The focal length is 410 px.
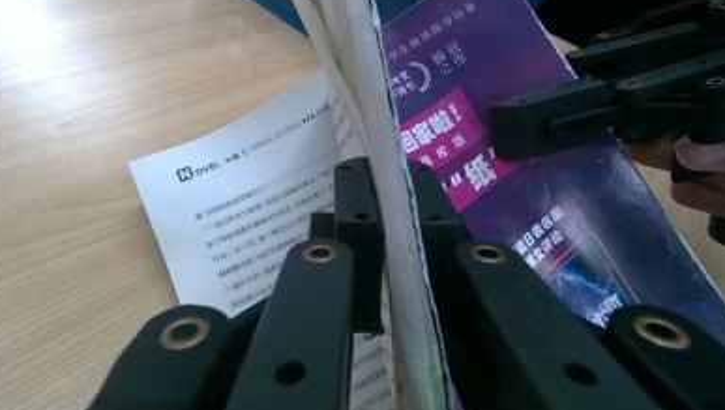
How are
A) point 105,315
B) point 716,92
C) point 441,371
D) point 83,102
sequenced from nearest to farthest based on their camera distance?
point 441,371 → point 716,92 → point 105,315 → point 83,102

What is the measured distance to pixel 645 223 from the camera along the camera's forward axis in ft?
0.504

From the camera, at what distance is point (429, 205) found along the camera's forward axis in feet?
0.284

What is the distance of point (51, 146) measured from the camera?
20.3cm

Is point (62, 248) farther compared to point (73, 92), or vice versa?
point (73, 92)

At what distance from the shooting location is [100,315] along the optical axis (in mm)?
154

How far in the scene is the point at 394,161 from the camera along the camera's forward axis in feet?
0.269

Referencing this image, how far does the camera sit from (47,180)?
0.189 m

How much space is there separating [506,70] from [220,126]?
162 mm

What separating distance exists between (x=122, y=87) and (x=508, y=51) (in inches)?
8.76

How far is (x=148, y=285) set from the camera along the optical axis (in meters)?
0.167

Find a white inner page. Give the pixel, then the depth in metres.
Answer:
(259,219), 0.191 metres

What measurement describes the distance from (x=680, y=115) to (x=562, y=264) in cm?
6.5

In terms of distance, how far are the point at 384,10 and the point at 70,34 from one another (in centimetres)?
21.7

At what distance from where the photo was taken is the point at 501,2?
0.165 m

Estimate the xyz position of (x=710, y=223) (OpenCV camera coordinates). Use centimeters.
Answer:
(17.0, 0.9, 20.0)

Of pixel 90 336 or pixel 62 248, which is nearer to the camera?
pixel 90 336

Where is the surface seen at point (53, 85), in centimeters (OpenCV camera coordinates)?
(-18.3, -7.1, 23.3)
